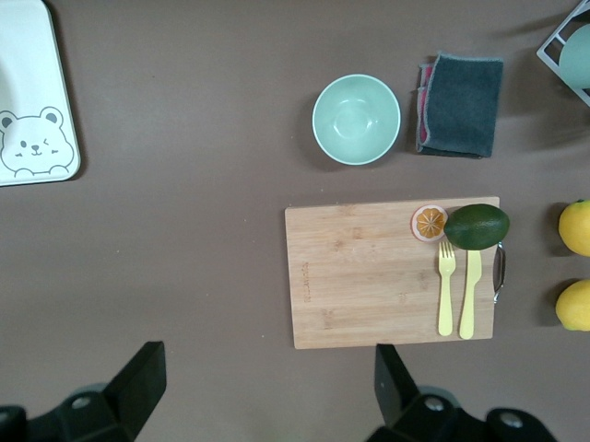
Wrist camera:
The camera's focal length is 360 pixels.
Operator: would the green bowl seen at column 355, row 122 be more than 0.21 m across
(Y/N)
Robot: N
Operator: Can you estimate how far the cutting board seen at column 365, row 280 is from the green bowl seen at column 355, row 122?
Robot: 0.246 m
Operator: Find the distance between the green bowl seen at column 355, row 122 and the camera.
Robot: 0.524 m
